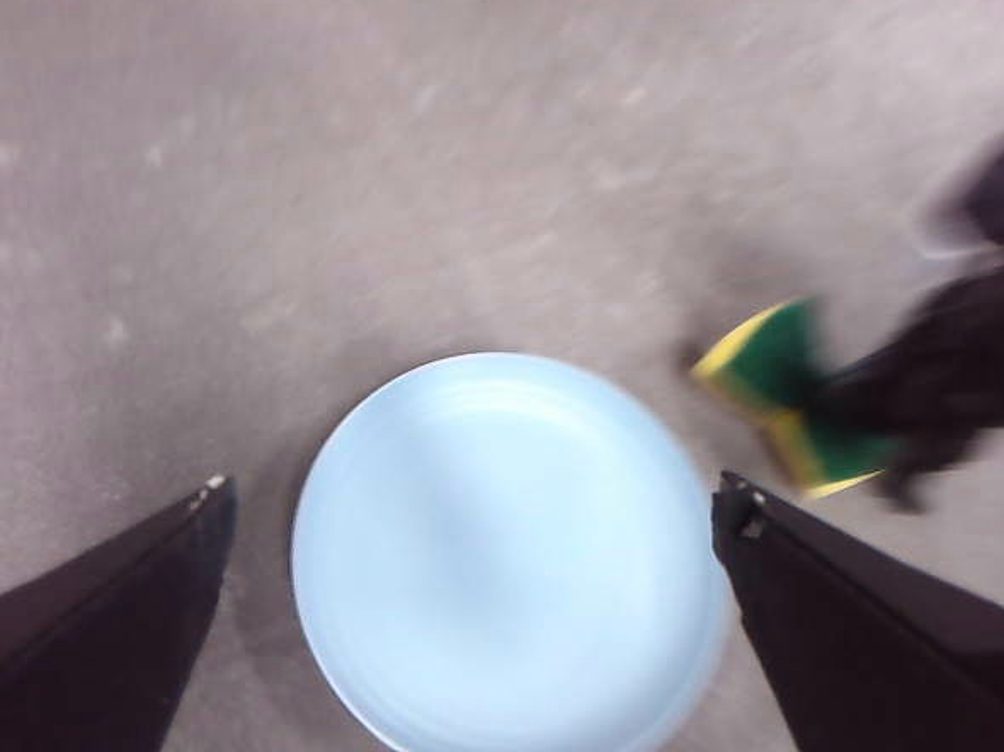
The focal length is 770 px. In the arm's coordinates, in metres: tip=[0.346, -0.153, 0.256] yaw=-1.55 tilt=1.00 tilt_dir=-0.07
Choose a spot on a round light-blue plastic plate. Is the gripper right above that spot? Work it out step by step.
Round light-blue plastic plate: pixel (506, 574)
Where the gripper would land: (399, 740)
Error right in the image ≈ 0.048 m
Error up in the image ≈ 0.074 m
Image right, in the arm's axes = (cos(yaw), sin(yaw)) = (cos(-1.55), sin(-1.55)) = (0.021, -1.000)
Image up, in the arm's axes = (-sin(yaw), cos(yaw)) = (1.000, 0.021)
Move = error right * image right + error up * image up = 0.048 * (0.021, -1.000) + 0.074 * (1.000, 0.021) = (0.075, -0.046) m
New position = tip + move = (0.346, -0.153) + (0.075, -0.046) = (0.421, -0.199) m
Length of the move = sqrt(0.075^2 + (-0.046)^2) = 0.088 m
Lined up (within 0.02 m)? 0.088 >= 0.02, so no
